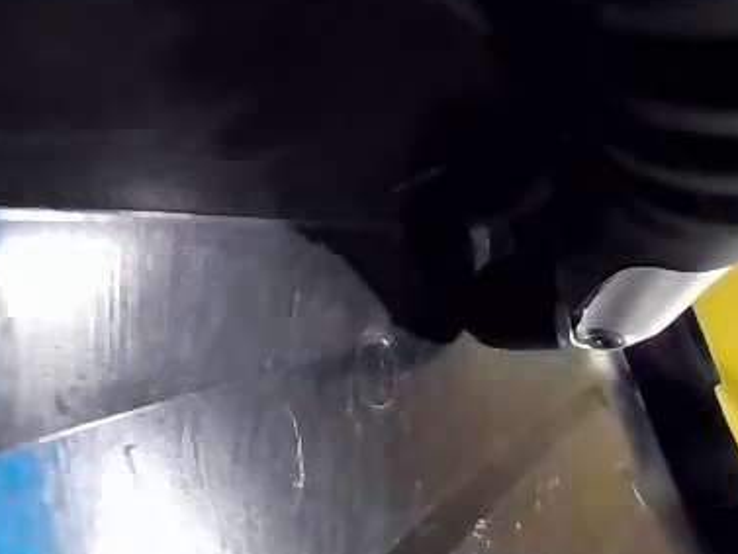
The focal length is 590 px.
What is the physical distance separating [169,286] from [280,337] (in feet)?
0.06

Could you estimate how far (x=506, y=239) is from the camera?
116mm

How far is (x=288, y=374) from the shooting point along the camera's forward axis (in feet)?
0.30

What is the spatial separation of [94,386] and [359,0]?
0.06 meters

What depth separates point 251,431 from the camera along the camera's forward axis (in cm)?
8.2

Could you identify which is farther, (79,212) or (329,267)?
(329,267)

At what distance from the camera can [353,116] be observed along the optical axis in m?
0.09

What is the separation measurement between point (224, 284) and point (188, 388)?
17mm

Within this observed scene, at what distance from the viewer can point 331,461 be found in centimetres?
9.3

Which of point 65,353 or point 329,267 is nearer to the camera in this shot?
point 65,353

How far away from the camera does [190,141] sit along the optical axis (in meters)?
0.08

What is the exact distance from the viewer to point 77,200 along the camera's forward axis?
74 mm

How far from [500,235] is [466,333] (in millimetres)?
24

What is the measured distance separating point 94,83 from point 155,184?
0.02m

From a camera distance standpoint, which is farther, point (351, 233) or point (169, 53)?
point (351, 233)

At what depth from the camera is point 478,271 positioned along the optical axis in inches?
4.77

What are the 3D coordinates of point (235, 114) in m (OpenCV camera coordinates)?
(-0.017, -0.020, 0.078)

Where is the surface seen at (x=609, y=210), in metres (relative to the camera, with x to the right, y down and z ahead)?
(0.033, -0.009, 0.087)

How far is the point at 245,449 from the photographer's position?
3.18 inches

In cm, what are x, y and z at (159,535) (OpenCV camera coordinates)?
(-2.8, 3.4, 7.4)

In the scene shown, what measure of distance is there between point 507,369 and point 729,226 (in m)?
0.07
